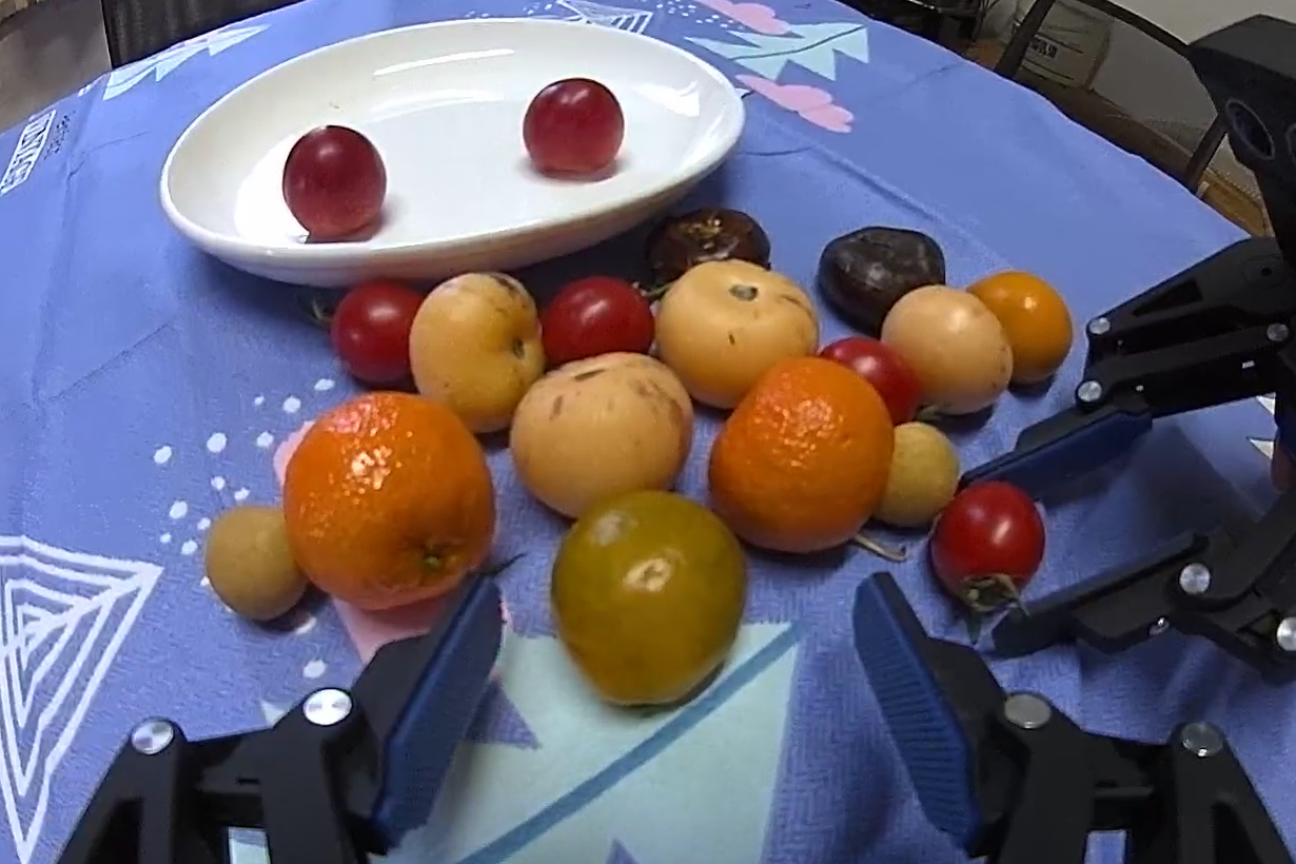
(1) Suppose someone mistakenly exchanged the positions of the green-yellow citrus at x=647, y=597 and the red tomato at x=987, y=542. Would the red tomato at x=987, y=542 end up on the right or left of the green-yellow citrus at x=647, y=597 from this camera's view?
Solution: left
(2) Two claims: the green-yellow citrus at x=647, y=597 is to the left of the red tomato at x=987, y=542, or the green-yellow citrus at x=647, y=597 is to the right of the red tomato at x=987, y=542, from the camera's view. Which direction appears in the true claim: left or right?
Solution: left
